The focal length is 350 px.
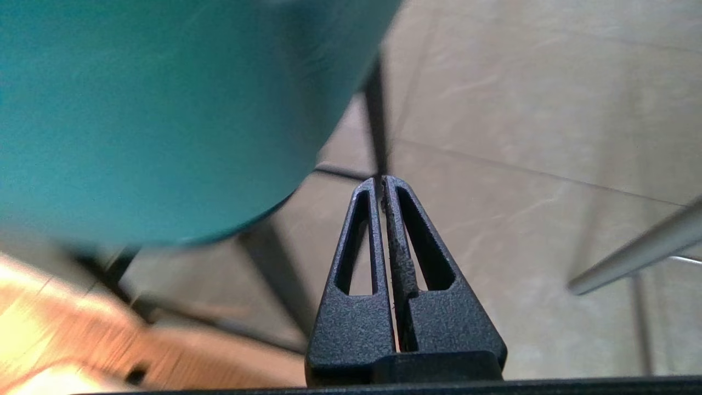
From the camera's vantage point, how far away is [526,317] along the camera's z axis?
2.204ft

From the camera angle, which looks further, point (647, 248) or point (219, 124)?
point (647, 248)

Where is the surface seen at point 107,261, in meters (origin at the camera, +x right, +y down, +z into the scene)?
(-0.363, 0.094, 0.519)

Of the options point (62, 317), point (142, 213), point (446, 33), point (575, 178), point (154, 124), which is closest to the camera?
point (154, 124)

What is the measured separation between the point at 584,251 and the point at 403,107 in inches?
21.83

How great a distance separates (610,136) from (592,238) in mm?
322

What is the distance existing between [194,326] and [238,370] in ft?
0.41

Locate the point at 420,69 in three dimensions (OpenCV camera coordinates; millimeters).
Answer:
(201, -383, 1050)

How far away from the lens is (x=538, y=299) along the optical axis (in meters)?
0.69

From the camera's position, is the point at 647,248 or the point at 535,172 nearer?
the point at 647,248

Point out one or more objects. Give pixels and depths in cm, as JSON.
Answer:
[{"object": "grey metal leg", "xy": [637, 252], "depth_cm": 52.0}]

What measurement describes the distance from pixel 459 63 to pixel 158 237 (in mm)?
1089

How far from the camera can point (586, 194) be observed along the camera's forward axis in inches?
31.93

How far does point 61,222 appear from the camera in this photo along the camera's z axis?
11.6 centimetres

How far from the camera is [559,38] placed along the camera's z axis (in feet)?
3.65

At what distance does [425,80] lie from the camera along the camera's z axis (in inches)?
40.33

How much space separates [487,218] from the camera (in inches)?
30.94

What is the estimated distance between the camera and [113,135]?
9.4cm
